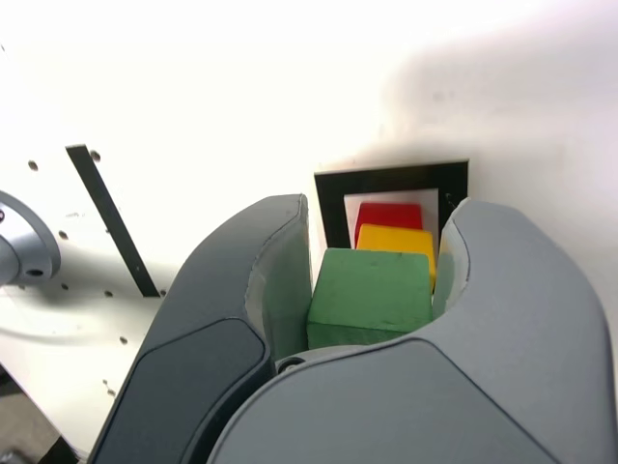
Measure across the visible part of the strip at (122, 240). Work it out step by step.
True span ≈ 14.6 cm
Edge pixels: (75, 146), (150, 296)
Span in the image = √((150 - 75)² + (296 - 146)²) = 168 px
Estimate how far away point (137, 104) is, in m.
0.26
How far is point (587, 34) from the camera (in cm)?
18.4
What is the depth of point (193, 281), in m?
0.08
